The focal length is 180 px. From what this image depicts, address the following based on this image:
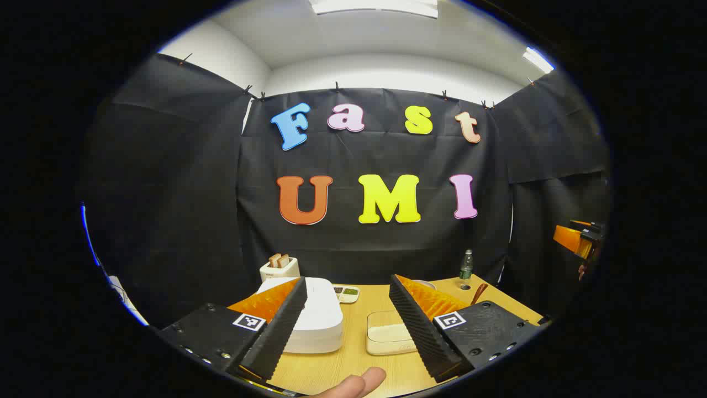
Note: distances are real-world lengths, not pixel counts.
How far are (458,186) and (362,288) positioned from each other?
78.7 centimetres

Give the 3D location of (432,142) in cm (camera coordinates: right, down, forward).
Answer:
(46.3, -39.1, 89.6)

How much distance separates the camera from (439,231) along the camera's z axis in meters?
0.87

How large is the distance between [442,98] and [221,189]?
1.50m

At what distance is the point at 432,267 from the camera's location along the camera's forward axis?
871mm

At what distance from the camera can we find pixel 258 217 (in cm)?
89.6

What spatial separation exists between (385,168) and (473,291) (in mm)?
848

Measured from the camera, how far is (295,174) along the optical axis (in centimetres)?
92.6

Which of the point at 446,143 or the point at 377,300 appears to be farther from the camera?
the point at 446,143

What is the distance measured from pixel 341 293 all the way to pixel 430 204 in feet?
2.21

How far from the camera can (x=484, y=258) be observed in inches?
32.16

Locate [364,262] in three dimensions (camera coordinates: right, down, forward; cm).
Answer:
(6.0, 36.7, 89.1)

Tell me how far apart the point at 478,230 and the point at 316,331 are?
1009 mm

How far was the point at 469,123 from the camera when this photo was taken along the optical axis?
828 mm

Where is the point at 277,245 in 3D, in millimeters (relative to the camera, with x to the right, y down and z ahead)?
(-423, 271, 891)

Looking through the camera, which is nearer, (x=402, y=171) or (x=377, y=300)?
(x=377, y=300)

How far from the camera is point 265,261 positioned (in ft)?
2.94

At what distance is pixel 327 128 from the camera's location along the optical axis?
937 millimetres

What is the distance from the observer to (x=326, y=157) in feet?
3.05

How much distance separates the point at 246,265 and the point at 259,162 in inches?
27.74
